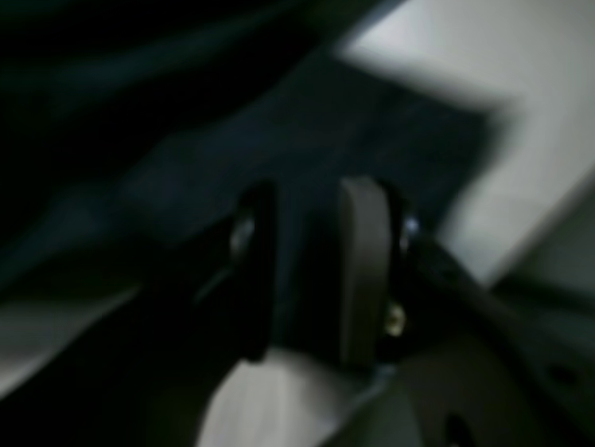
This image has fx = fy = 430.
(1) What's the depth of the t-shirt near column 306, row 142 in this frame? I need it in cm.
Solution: 12.8
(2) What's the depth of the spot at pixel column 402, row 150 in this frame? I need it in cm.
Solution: 12.6
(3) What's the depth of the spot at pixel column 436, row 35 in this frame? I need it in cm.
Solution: 12.8
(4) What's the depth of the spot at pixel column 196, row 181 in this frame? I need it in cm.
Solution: 13.1
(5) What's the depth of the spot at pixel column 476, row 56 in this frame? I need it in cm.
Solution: 12.8
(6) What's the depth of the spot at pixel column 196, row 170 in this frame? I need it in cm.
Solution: 13.1
